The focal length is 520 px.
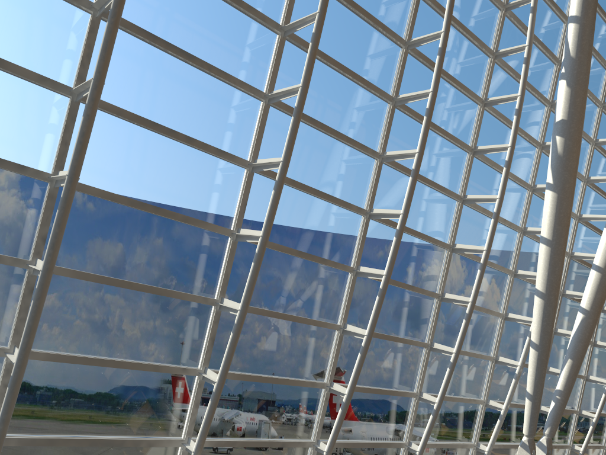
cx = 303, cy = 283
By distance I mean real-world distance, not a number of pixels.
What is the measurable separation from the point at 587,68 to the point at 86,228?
1012 cm

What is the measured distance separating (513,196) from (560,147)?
2.24 m

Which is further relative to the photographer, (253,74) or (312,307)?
(312,307)

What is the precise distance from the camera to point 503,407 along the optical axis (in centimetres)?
1271

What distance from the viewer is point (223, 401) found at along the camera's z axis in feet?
28.0

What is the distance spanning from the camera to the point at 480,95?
1170 centimetres

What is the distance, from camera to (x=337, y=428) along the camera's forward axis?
940cm

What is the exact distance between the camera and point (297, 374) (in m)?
9.41

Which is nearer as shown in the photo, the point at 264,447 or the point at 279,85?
the point at 279,85

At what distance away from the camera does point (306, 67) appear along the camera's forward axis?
7.53m

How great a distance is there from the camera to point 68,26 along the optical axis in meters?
6.51

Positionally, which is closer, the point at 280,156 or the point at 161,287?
the point at 161,287

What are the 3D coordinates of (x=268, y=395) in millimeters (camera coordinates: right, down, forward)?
(-592, 1933, 9075)

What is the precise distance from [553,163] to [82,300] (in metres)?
9.54

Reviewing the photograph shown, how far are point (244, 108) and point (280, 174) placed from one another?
145cm

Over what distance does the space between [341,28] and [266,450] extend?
24.6 ft

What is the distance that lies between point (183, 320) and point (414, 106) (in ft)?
20.6

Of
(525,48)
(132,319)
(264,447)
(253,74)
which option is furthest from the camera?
(525,48)

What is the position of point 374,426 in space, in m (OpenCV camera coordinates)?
(1.48, 2.95, 10.83)

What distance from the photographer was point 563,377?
1239 centimetres

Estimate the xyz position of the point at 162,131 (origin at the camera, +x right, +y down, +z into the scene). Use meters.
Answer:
(-1.97, -2.13, 7.31)

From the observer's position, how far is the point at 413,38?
403 inches

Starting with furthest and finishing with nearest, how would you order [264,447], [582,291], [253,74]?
[582,291] → [264,447] → [253,74]
